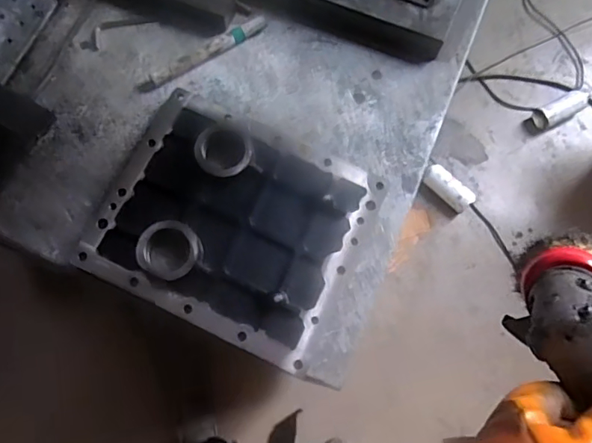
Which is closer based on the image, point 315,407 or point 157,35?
point 157,35

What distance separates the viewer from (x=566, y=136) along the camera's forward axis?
1.39m

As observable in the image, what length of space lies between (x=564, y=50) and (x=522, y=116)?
251mm

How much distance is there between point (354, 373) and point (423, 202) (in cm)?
45.6

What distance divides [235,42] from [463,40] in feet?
0.84

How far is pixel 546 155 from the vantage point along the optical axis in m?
1.38

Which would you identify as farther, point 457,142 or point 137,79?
point 457,142

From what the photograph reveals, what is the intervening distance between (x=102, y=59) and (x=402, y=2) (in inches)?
13.18

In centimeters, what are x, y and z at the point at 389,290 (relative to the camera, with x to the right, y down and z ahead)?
(22.7, 16.8, 125.5)

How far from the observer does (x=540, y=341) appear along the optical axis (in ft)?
1.18

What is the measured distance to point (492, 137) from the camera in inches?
54.48

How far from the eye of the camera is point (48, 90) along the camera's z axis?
54.7cm

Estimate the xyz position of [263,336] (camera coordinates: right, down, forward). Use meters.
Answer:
(-0.030, 0.106, 0.471)

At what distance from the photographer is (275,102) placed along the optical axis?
1.801 feet

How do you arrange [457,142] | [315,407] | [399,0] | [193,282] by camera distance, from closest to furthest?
[193,282], [399,0], [315,407], [457,142]

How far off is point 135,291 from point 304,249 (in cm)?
16.5

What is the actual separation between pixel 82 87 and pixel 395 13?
35.1cm

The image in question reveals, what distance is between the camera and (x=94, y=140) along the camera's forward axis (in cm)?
53.3

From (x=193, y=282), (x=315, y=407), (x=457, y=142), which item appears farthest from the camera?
(x=457, y=142)

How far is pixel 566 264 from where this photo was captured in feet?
1.29

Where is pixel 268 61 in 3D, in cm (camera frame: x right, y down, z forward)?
(-3.1, -17.8, 56.6)

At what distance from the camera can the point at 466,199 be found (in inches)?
50.47
